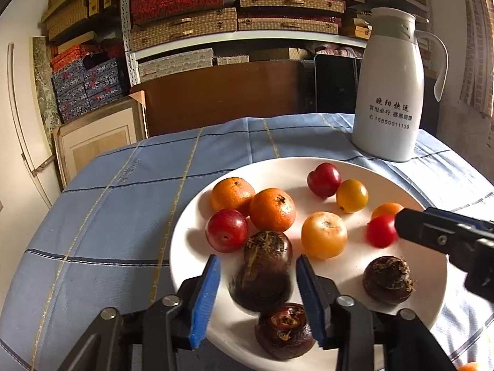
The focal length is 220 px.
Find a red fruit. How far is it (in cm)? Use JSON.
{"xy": [226, 230], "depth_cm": 17.6}
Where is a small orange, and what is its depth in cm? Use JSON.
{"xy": [273, 208], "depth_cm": 18.6}
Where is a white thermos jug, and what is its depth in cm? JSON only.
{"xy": [389, 101], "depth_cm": 28.3}
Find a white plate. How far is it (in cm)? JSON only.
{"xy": [230, 328], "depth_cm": 12.9}
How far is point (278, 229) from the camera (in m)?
0.188
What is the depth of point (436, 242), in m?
0.084
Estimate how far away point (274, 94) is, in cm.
98.6
